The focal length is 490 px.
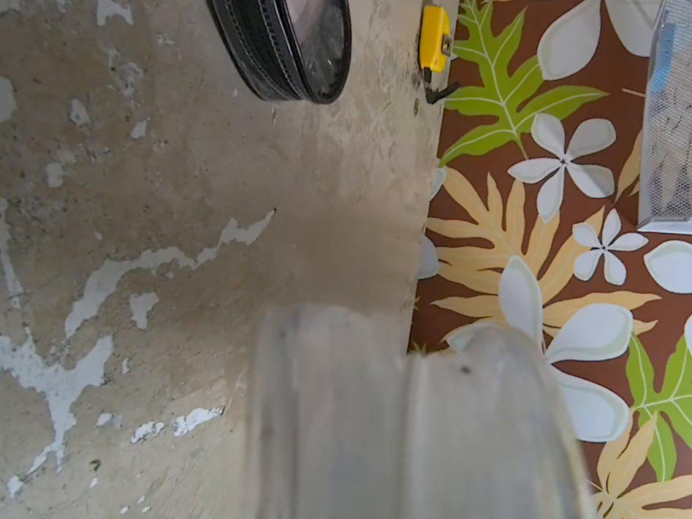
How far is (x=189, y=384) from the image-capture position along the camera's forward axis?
0.258 m

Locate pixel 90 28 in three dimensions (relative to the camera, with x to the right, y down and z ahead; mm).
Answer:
(-86, -74, 181)

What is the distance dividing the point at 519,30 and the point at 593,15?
0.332ft

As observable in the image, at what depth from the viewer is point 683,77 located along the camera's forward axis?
56.9cm

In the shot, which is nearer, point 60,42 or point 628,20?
point 60,42

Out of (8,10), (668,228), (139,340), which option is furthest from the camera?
(668,228)

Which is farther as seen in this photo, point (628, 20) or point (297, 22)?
point (628, 20)

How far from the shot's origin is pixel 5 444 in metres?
0.175

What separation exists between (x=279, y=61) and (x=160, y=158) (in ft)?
0.229

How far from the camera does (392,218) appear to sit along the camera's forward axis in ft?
1.757

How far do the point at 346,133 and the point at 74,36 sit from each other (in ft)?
0.766

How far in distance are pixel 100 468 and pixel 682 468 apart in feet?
2.343

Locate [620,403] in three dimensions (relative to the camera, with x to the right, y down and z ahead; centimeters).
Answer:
(38.6, 19.0, 64.8)

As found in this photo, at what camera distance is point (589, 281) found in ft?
2.190

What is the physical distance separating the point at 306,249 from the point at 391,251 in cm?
21.4

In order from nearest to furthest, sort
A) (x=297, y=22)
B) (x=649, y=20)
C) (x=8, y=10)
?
(x=8, y=10) < (x=297, y=22) < (x=649, y=20)

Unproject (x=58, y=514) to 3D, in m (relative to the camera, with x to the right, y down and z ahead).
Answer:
(-0.109, 0.092, 0.197)

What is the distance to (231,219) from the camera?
0.886 feet

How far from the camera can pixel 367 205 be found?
0.457m

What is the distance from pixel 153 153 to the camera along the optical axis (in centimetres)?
21.5

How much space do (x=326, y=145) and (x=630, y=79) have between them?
52.3cm

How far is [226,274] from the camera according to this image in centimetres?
27.4

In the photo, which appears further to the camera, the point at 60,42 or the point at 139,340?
the point at 139,340
